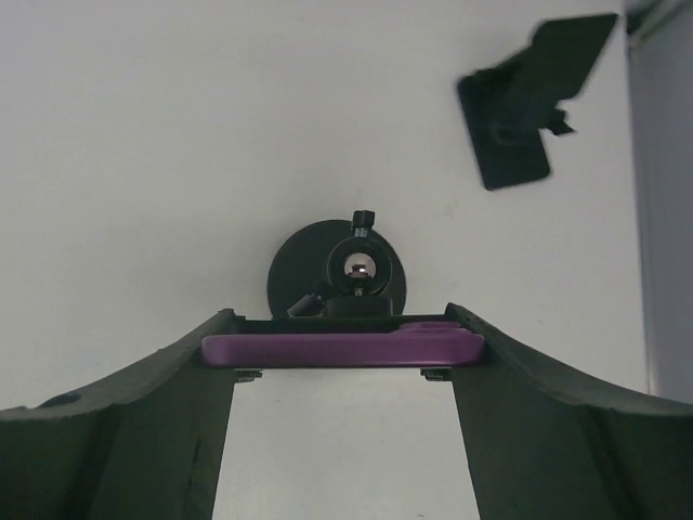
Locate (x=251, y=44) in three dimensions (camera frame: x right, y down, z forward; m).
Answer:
(-0.088, -0.203, 0.385)

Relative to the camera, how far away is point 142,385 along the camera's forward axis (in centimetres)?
8.3

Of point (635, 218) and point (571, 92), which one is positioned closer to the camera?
point (571, 92)

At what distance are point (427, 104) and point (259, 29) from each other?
0.562ft

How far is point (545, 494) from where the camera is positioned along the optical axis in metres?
0.075

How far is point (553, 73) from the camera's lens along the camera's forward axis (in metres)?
0.323

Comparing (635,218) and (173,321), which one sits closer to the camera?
(173,321)

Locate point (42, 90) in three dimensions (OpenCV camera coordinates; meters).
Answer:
(-0.257, -0.148, 0.352)

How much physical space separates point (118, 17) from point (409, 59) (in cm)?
26.7

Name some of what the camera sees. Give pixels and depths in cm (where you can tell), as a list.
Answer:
- round-based post [325, 284]
- phone stand [525, 103]: 34.3 cm

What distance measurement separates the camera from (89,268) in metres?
0.339

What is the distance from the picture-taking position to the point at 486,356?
0.104 metres

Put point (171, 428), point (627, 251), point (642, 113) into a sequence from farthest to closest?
point (642, 113) → point (627, 251) → point (171, 428)

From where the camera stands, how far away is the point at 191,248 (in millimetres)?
353

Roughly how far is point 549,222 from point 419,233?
0.431 ft

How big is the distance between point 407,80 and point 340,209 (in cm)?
14.5

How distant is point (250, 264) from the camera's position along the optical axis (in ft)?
1.175

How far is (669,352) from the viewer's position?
41.8cm
